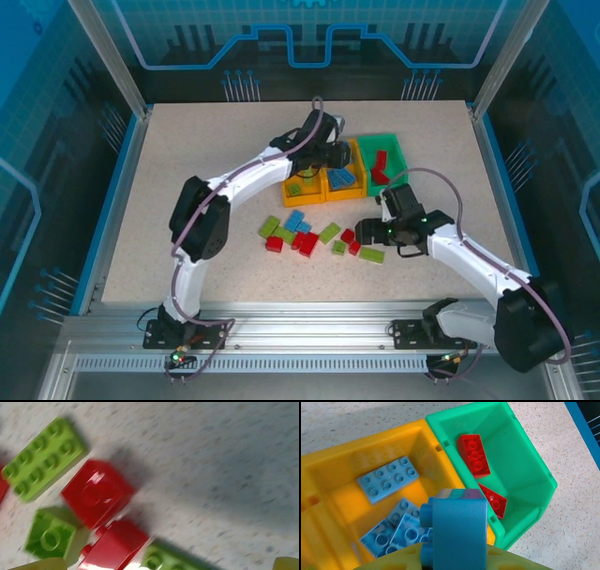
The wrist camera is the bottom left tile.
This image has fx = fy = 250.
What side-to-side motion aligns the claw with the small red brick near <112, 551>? It's 3.2 centimeters to the left.
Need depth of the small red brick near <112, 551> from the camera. 14.1 centimeters.
